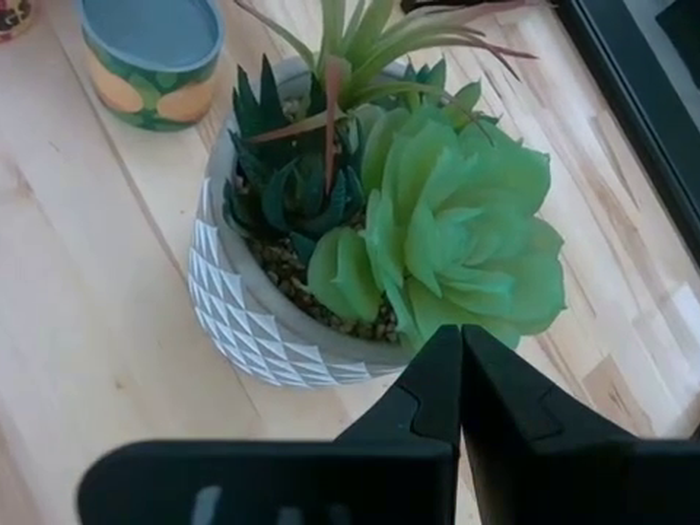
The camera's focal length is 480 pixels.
- How far does the hand have to reach forward to get level with the potted plant near (x=382, y=219)? (Unit: cm) A rough figure will do. Digits only.
= 4
- The potted plant near (x=382, y=219), left or right of the fingertips, and how much? (Unit: cm) A rough figure will do. Digits only. Use signs: + is right.
= -2
